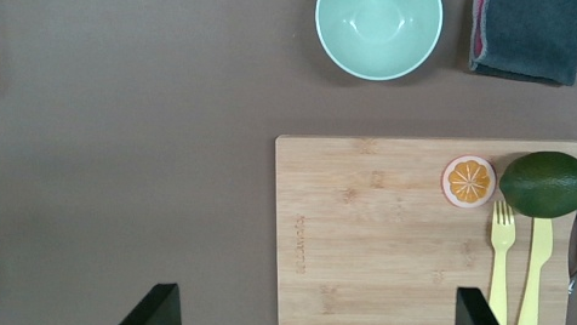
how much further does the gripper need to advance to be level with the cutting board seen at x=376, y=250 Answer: about 34.6 centimeters
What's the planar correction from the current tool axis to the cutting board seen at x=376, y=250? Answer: right by 4.0 centimeters and down by 11.7 centimeters
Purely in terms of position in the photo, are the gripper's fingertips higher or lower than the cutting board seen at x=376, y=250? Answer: lower
